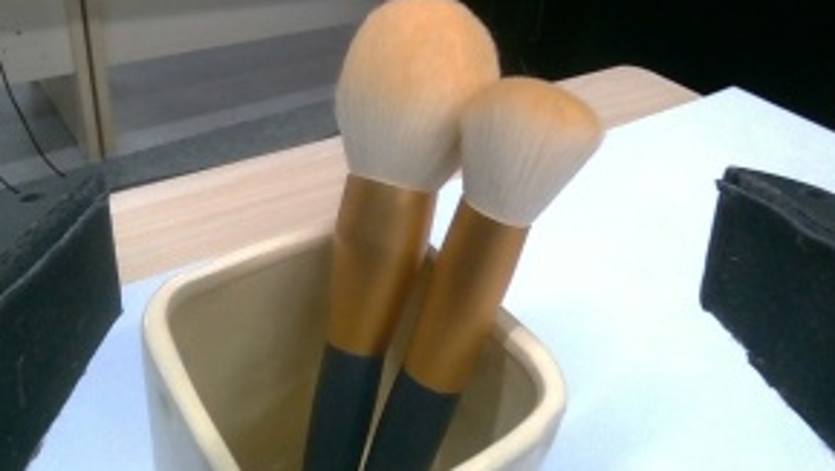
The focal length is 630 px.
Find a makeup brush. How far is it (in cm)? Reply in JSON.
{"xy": [533, 131], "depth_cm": 13.2}
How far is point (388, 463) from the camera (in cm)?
15.4
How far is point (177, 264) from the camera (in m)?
0.340
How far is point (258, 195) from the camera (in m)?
0.402
